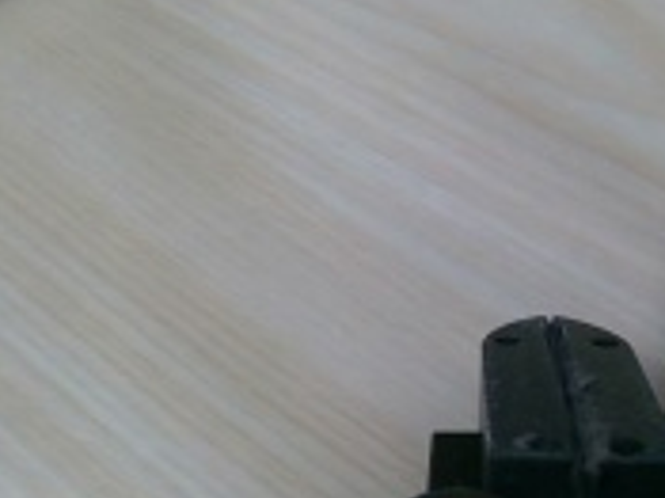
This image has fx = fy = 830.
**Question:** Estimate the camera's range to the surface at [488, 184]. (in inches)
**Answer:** 5.3

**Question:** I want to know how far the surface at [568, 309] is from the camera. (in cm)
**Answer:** 12.3

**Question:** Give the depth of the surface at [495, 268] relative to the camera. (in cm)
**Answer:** 12.8

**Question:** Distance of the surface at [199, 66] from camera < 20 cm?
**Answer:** Yep.

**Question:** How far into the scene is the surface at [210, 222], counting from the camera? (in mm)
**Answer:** 140

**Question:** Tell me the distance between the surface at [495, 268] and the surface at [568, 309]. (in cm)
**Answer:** 1.3

